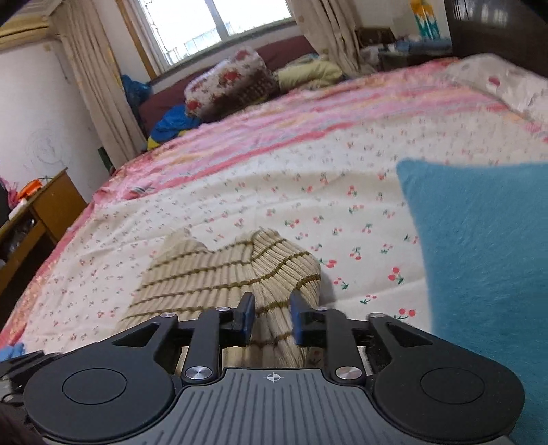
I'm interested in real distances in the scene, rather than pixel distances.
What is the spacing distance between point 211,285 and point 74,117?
2.592 metres

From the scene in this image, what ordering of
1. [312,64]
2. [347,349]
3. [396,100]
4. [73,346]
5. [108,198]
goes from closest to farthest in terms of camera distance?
1. [347,349]
2. [73,346]
3. [396,100]
4. [108,198]
5. [312,64]

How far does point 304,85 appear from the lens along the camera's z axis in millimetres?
1324

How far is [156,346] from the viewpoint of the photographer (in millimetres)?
64

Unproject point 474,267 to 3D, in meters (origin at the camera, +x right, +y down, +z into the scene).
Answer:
(0.108, 0.017, 0.107)

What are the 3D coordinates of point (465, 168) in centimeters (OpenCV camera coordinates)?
(16.8, -6.0, 17.4)

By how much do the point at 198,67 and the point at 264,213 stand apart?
83.37 inches

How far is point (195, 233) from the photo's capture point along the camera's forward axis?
37.5 cm

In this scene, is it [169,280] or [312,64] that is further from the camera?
[312,64]

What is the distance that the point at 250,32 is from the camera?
162.1 cm

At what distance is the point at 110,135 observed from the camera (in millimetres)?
1817

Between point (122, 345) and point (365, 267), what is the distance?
0.206 meters

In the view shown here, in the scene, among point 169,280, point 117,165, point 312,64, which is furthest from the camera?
point 117,165

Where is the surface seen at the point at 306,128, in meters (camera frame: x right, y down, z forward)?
(0.074, -0.251, 0.555)

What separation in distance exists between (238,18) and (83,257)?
230.9 cm

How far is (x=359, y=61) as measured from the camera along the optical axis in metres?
1.516

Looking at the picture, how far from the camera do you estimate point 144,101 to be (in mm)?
1903

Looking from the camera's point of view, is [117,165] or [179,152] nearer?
[179,152]

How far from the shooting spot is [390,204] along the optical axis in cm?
27.7

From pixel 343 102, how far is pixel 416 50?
2.741 ft

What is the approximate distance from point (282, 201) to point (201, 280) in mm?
199

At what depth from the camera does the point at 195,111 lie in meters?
1.436
